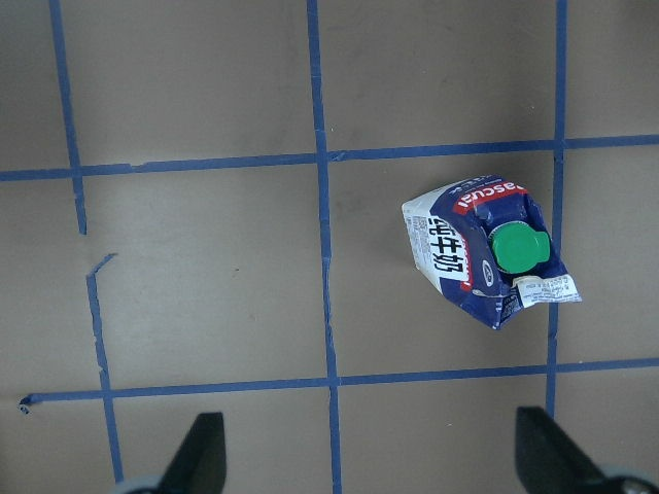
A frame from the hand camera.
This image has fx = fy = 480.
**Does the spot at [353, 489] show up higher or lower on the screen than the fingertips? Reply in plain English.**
The spot at [353, 489] is lower in the picture.

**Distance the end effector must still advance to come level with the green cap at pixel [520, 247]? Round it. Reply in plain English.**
Close to 14 centimetres.

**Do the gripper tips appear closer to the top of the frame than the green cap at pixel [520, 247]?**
No.

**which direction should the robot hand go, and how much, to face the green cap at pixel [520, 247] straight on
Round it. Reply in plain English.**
Shift it 11 centimetres right and 5 centimetres up.

